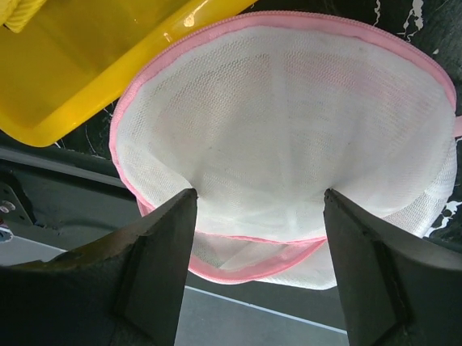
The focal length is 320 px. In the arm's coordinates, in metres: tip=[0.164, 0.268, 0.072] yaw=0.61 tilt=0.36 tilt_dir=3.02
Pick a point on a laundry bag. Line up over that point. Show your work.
Laundry bag: pixel (283, 120)
Going straight down, the gripper lands at: (258, 196)
Offset right in the picture ≈ 0.011 m
Offset up in the picture ≈ 0.042 m
Picture right, in the arm's axes = (cos(yaw), sin(yaw)) = (cos(0.61), sin(0.61)) = (0.820, 0.573)
Picture up, in the arm's axes = (-sin(yaw), cos(yaw)) = (-0.573, 0.820)
Move = offset right × picture right + offset up × picture up = 0.011 × (0.820, 0.573) + 0.042 × (-0.573, 0.820) = (-0.015, 0.041) m
New position = tip + move = (0.164, 0.268) + (-0.015, 0.041) = (0.149, 0.309) m
Length of the move = √((-0.015)² + 0.041²) = 0.044 m
Lined up to begin with (within 0.02 m)? 0.044 ≥ 0.02, so no
